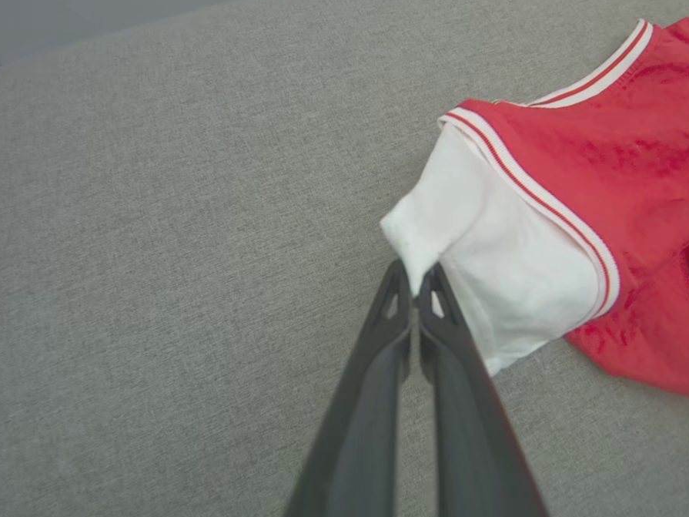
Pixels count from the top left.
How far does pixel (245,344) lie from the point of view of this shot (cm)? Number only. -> 19.4
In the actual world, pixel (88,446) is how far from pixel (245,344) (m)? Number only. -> 0.082
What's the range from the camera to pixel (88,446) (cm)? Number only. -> 18.7
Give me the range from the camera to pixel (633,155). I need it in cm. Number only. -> 19.7
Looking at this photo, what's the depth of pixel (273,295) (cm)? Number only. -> 19.9
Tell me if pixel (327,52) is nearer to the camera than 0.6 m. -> Yes.
